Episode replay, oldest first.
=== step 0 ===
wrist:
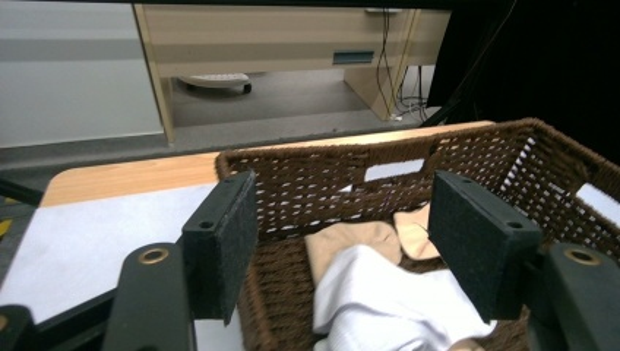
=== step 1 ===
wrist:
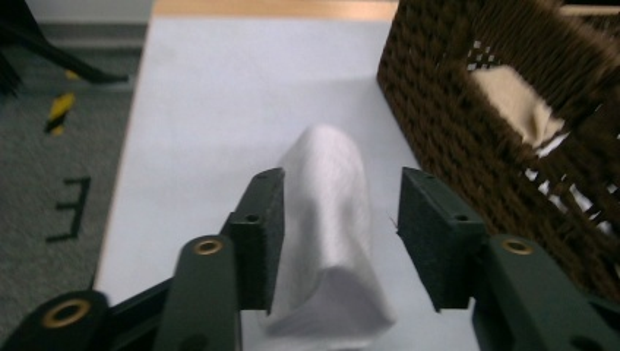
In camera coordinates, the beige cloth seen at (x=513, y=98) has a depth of 26.7 cm.
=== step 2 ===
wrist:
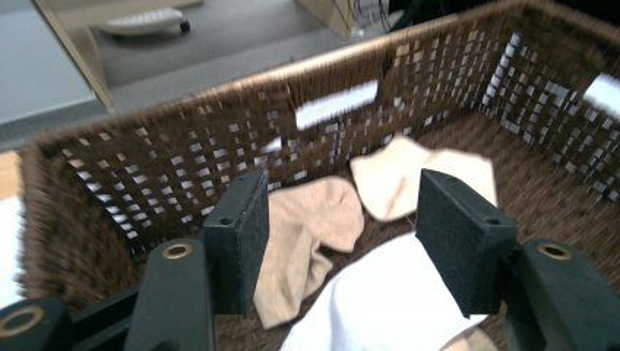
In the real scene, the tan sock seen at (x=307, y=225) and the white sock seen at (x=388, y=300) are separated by 7.9 cm, point to point.
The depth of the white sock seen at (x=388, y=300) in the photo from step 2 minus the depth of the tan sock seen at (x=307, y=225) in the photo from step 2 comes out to -4.7 cm.
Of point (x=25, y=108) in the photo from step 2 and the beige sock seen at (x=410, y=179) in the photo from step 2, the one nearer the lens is the beige sock seen at (x=410, y=179) in the photo from step 2.
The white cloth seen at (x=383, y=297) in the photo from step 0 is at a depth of 25.8 cm.
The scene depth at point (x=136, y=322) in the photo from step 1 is 6.1 cm.
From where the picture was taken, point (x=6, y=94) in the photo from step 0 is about 117.2 cm away.
